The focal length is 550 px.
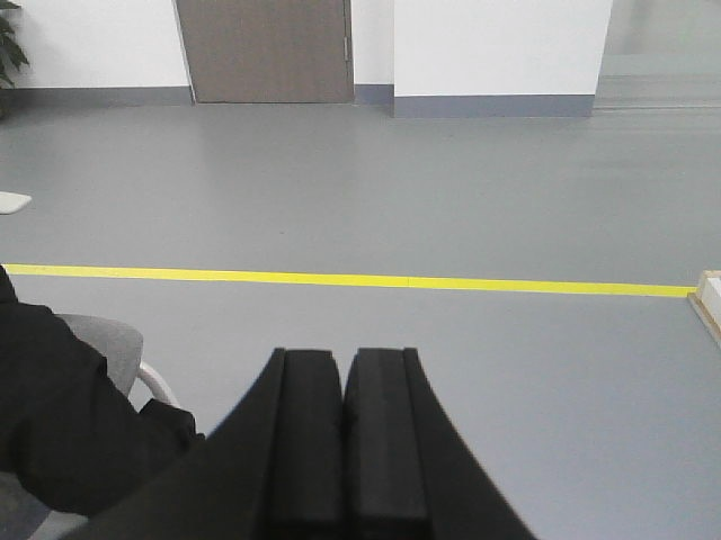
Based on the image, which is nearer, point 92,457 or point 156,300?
point 92,457

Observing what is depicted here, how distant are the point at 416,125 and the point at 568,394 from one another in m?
1.751

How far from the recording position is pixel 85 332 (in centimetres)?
87.4

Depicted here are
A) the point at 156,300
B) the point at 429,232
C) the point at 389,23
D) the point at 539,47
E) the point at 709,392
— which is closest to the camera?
the point at 709,392

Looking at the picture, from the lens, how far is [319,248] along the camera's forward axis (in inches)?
72.53

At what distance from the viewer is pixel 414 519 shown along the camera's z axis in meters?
0.078

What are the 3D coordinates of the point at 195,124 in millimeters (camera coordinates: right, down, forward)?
(-794, -641, 2956)

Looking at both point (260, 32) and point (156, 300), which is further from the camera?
point (260, 32)

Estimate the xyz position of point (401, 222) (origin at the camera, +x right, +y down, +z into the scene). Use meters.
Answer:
(0.195, -0.082, 1.948)

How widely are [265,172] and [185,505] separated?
2354mm

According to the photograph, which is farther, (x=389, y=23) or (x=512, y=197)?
(x=389, y=23)

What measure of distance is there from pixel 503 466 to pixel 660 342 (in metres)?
0.571

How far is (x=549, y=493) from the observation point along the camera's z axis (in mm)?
1052

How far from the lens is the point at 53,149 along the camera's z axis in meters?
2.763

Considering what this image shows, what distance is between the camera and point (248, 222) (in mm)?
2017

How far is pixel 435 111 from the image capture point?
9.213 feet

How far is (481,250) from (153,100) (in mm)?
2313

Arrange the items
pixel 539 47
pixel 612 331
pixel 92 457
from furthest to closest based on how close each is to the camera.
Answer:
pixel 539 47 > pixel 612 331 > pixel 92 457

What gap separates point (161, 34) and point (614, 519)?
9.857ft

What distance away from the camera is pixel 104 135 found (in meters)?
2.883

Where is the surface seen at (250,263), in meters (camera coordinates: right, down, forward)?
(-0.305, 0.059, 1.786)

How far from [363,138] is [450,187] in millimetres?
636

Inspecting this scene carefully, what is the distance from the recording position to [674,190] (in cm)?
202.7
